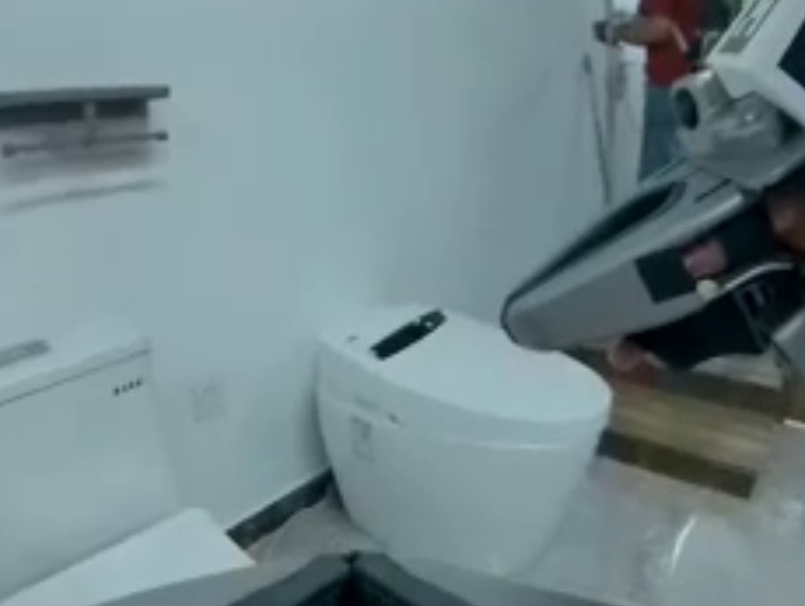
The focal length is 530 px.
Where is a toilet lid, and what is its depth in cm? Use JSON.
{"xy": [428, 369], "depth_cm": 112.4}
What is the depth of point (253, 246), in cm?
116.7
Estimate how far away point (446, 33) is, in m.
1.554
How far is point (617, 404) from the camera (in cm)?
165.3
